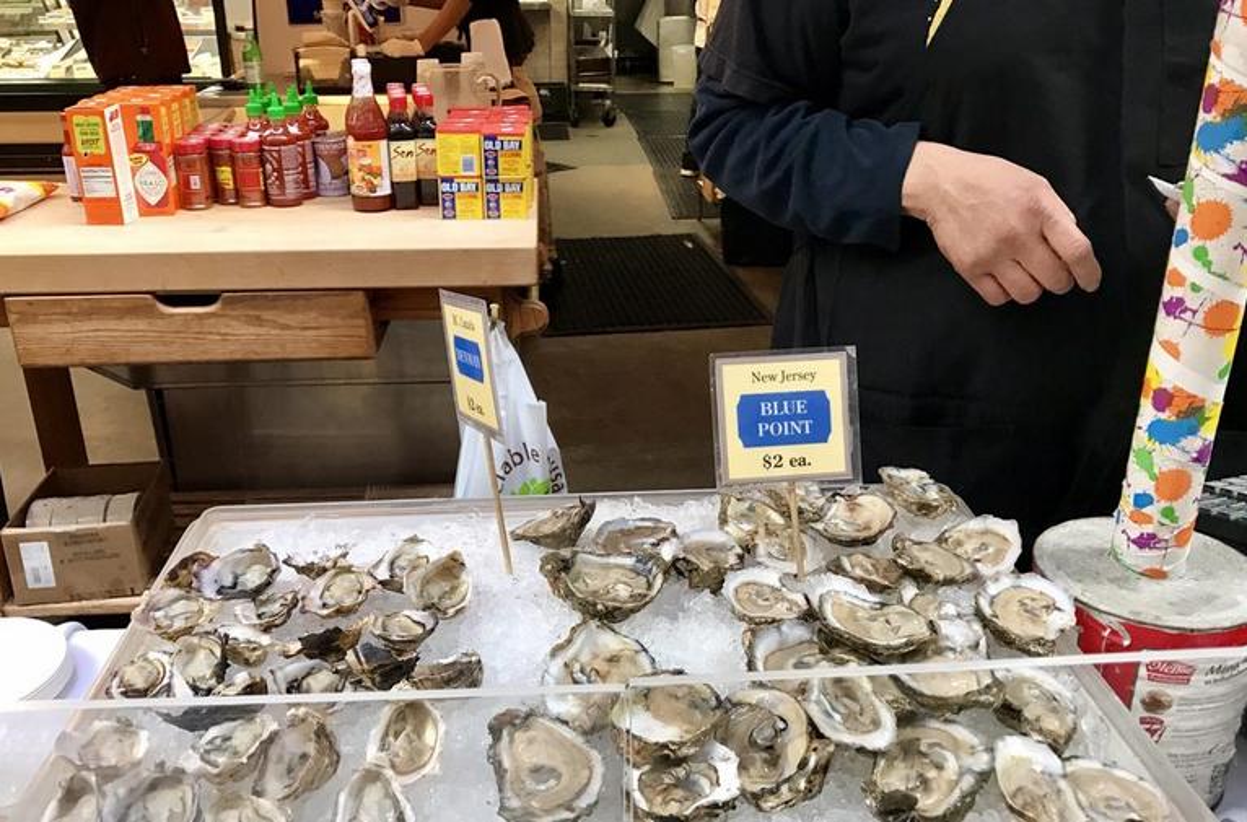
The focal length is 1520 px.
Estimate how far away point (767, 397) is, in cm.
127.9
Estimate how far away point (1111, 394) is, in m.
1.519
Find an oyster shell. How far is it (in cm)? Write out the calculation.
Pixel: (603, 583)
Opposite edges: (542, 575), (660, 590)
Span in pixels = sqrt((660 - 542)^2 + (590 - 575)^2) = 119 px
True span: about 10.3 cm
Distance from the camera = focal length * true span / span in pixels = 1520 * 10.3 / 119 = 131.6 cm
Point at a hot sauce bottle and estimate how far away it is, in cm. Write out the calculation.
Pixel: (367, 144)
Opposite edges: (358, 57), (373, 210)
Span in pixels = sqrt((373 - 358)^2 + (210 - 57)^2) = 154 px
True span: about 22.2 cm
Distance from the camera = focal length * true span / span in pixels = 1520 * 22.2 / 154 = 219.1 cm
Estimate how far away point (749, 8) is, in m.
1.485
